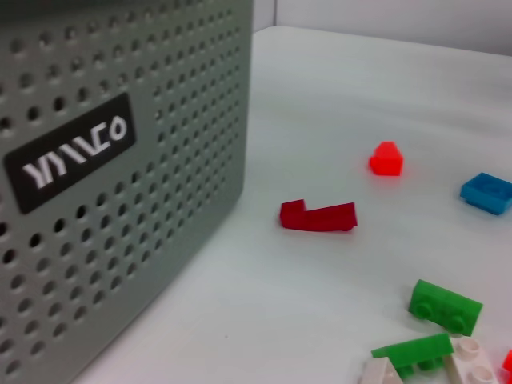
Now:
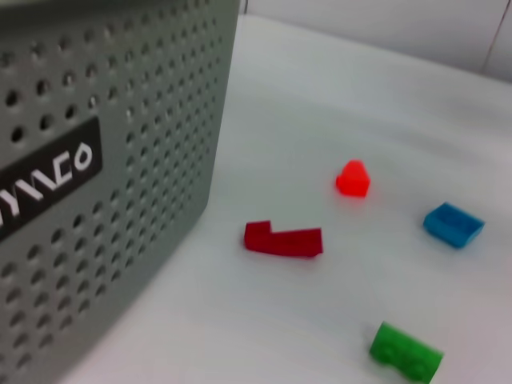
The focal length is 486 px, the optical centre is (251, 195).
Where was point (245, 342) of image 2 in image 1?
[283, 306]
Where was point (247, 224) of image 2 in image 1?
[282, 204]
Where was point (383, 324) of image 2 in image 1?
[419, 282]
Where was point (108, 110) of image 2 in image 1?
[136, 87]
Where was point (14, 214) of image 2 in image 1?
[62, 174]
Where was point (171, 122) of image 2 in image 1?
[197, 103]
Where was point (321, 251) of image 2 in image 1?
[355, 224]
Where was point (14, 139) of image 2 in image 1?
[56, 108]
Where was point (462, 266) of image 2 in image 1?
[502, 230]
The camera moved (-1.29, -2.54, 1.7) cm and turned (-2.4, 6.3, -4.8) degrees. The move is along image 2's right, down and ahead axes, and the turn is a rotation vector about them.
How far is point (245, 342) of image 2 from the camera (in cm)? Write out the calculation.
In image 1: (283, 306)
Lens distortion: small
With the camera's turn undone = (283, 306) rotated by (2.4, -6.3, 4.8) degrees = (221, 285)
Disparity in y = 285 − 342 = -57 px
Pixels from centre = 285 − 195 = 90 px
Depth = (focal length × move down − pixels from centre × move ahead) / disparity = (486 × (-2.54) − 90 × 1.7) / (-57) = (-1234.44 − 153) / (-57) = -1387.44 / (-57) = 24.3 cm
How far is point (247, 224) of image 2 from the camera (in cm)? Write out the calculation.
In image 1: (282, 204)
Lens distortion: small
With the camera's turn undone = (282, 204) rotated by (2.4, -6.3, 4.8) degrees = (229, 184)
Disparity in y = 184 − 224 = -40 px
Pixels from centre = 184 − 195 = -11 px
Depth = (focal length × move down − pixels from centre × move ahead) / disparity = (486 × (-2.54) − (-11) × 1.7) / (-40) = (-1234.44 − (-18.7)) / (-40) = -1215.74 / (-40) = 30.4 cm
